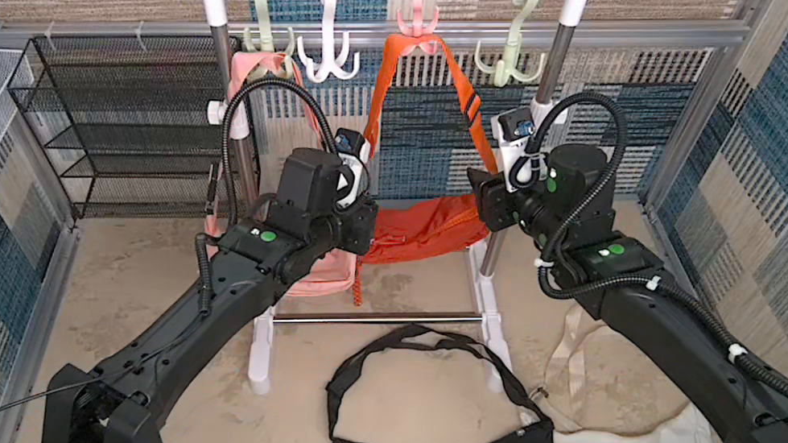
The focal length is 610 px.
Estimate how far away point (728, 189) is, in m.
1.031
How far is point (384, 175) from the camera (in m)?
1.228
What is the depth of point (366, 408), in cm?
96.9
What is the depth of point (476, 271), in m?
1.068
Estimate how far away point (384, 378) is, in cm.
99.0
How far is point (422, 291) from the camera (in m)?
1.091
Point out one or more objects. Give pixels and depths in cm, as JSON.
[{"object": "white metal garment rack", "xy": [263, 321], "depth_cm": 100.9}, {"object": "black mesh shelf rack", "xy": [141, 110], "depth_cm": 109.3}, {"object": "white plastic hook", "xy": [318, 72], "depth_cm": 72.9}]
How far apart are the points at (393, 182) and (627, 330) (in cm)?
70.7
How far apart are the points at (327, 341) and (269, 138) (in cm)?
40.5
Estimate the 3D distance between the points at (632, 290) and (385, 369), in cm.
49.3
